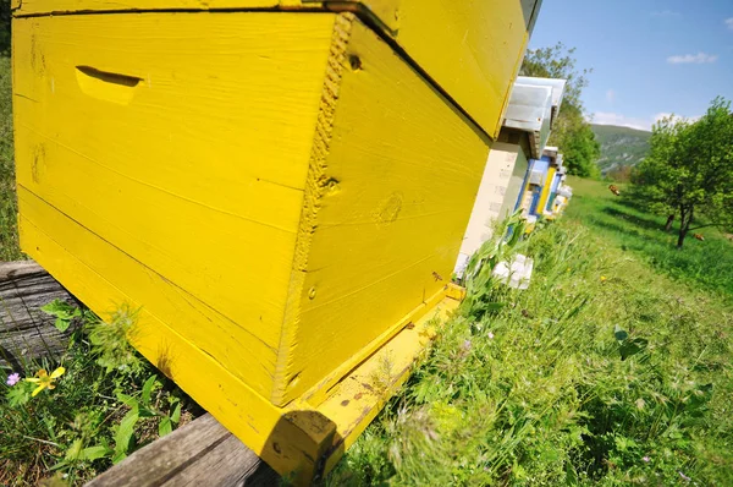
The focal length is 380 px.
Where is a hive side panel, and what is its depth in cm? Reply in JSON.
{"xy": [382, 208], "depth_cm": 41.4}
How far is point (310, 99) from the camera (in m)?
0.368
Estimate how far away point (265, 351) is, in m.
0.394
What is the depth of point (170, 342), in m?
0.429
